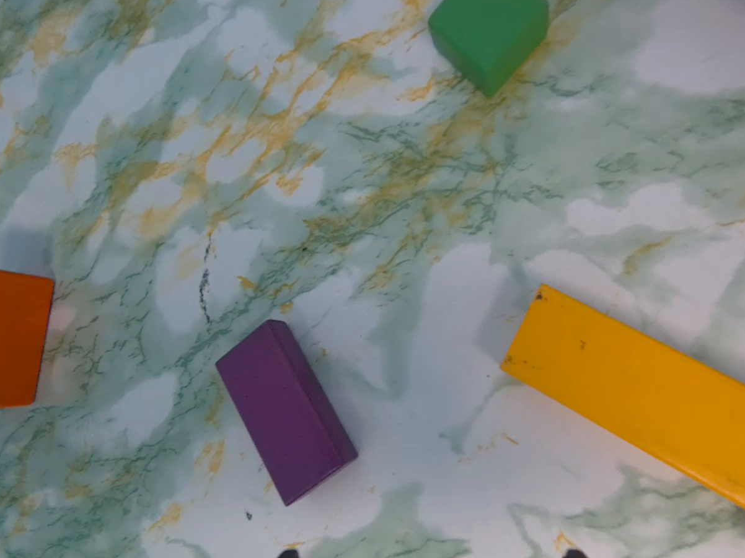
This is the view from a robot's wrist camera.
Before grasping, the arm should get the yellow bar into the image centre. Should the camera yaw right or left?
right
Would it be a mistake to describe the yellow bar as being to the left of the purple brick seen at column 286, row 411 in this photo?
yes
